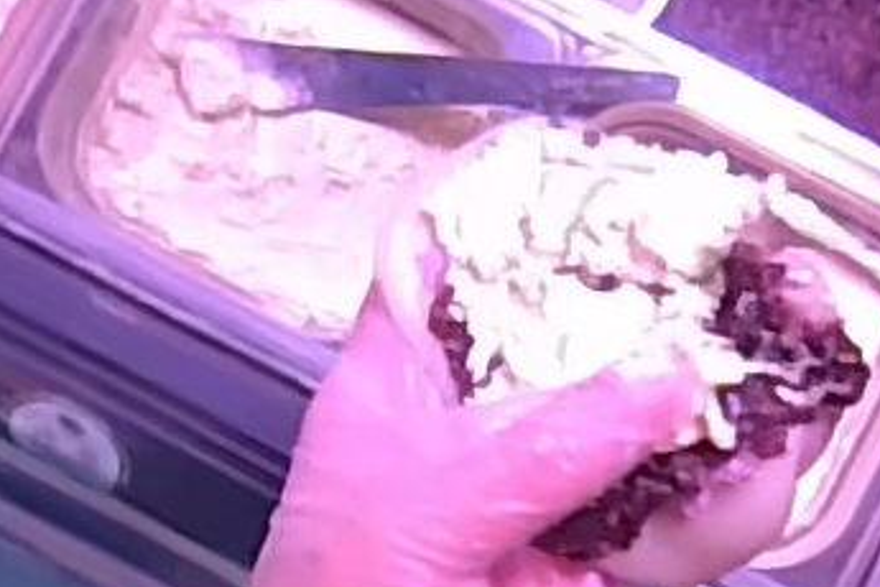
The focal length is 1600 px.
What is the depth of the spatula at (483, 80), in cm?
58.1
